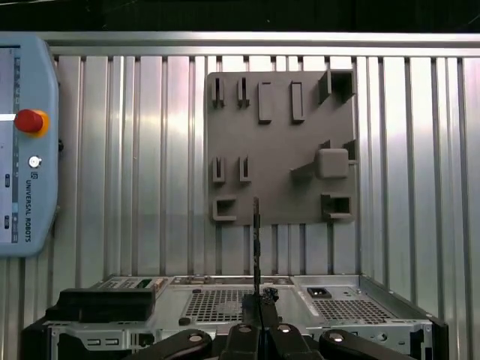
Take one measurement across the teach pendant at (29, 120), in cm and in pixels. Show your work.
True size ≈ 29.0 cm
Opposite edges: (29, 34), (29, 256)
Apparent size = 256 - 34 = 222 px
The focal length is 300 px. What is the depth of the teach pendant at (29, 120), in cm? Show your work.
Depth = focal length * true size / apparent size = 300 * 29.0 / 222 = 39.2 cm
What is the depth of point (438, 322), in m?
0.26
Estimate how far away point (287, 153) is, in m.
0.42
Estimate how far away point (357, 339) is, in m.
0.10
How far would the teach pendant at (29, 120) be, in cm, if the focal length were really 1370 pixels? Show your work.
Depth = focal length * true size / apparent size = 1370 * 29.0 / 222 = 179.0 cm
